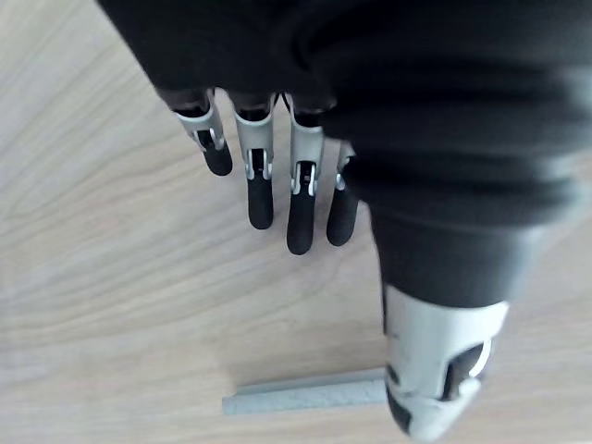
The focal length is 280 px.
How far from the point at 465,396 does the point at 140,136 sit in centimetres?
28.7

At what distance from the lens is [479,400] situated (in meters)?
0.154

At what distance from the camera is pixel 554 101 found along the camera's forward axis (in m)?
0.039

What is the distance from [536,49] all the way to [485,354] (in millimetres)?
66

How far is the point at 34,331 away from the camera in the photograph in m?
0.284

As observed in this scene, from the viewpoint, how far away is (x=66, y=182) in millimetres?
279

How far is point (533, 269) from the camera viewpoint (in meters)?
0.148

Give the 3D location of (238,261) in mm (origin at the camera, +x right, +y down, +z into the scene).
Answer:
(-49, 24, 211)

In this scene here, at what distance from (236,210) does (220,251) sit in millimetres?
34

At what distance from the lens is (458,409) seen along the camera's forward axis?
0.271 feet

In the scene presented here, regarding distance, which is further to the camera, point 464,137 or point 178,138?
point 178,138

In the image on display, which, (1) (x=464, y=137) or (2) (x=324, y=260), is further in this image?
(2) (x=324, y=260)

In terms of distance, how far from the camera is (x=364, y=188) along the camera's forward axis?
55mm

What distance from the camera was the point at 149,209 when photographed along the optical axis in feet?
0.798

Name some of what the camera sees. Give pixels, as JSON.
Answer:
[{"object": "grey bar handle", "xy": [302, 396]}]

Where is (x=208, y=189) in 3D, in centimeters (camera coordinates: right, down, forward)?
(-7.6, -3.2, 22.4)

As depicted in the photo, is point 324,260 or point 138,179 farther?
point 138,179

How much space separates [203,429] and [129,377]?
0.268 ft
